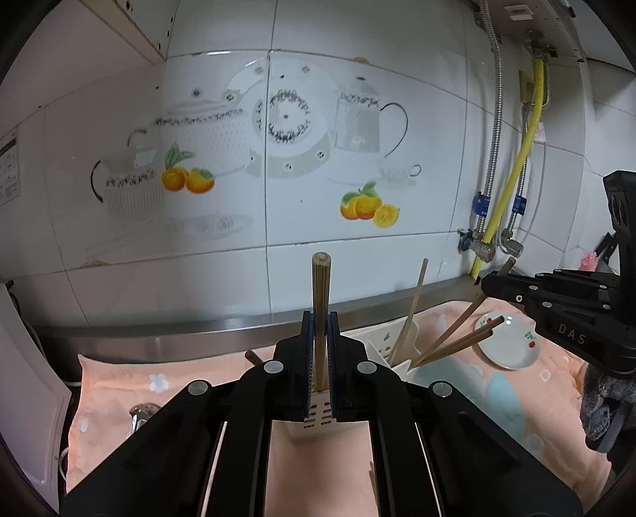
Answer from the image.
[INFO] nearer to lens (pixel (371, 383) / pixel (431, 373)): Pixel (371, 383)
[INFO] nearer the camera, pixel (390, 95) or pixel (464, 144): Pixel (390, 95)
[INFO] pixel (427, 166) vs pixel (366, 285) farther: Pixel (366, 285)
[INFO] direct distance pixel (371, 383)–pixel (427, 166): 35.5 cm
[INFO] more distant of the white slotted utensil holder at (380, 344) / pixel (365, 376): The white slotted utensil holder at (380, 344)
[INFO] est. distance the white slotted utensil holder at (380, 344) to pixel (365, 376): 26.3 cm
